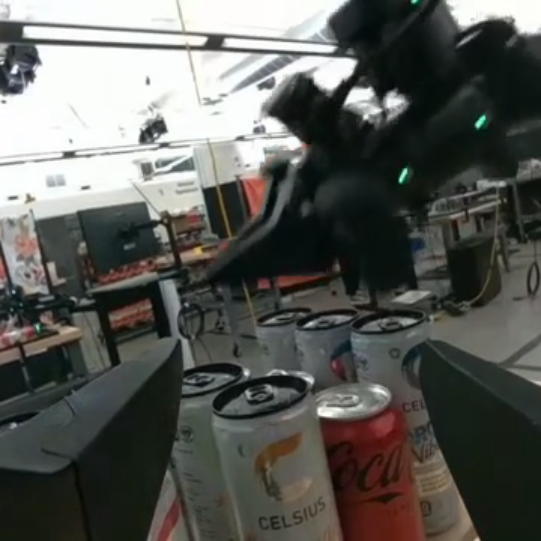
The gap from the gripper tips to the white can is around 14.7 centimetres.
